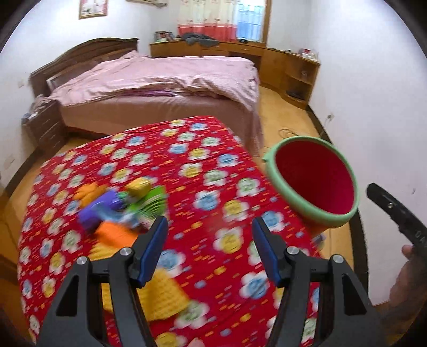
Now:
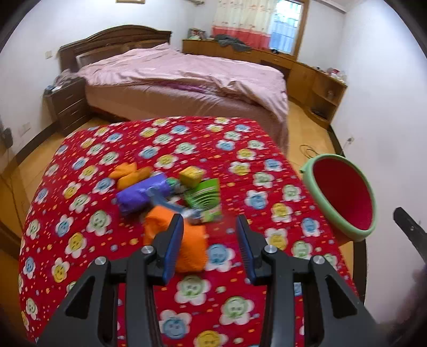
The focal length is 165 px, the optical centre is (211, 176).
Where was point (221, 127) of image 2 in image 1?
[176, 130]
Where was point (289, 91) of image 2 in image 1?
[262, 78]
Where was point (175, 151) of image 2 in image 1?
[130, 164]
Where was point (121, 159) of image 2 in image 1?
[84, 180]
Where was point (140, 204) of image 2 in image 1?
[96, 220]
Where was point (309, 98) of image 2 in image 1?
[283, 82]
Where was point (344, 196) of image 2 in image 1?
[322, 177]
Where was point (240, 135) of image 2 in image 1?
[195, 134]
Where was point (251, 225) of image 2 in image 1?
[200, 228]
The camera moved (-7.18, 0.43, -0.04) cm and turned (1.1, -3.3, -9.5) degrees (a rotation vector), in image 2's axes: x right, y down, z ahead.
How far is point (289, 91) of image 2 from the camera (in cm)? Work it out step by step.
Same point in image 1: (262, 78)
Lens distortion: too large to triangulate
Depth ≈ 250.6 cm
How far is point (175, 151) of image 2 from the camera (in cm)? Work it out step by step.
Same point in image 1: (130, 164)
Lens distortion: too large to triangulate
Depth ≈ 31.7 cm
